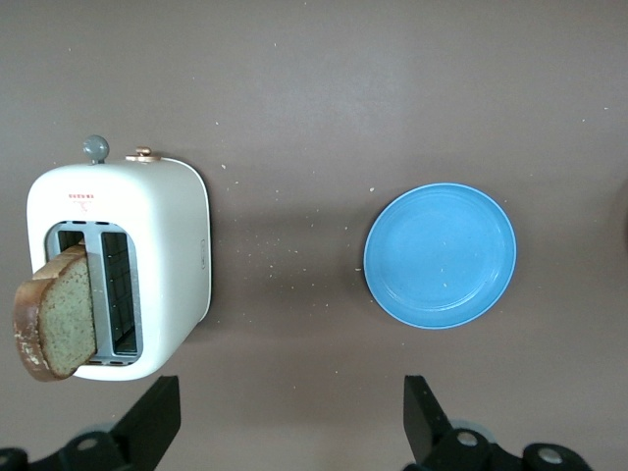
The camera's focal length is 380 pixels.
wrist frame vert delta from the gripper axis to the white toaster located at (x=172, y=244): 0.037 m up
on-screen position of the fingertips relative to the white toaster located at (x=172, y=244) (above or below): below
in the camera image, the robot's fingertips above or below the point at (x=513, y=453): above
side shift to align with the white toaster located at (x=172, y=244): 0.138 m left
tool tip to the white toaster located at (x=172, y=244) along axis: 0.227 m
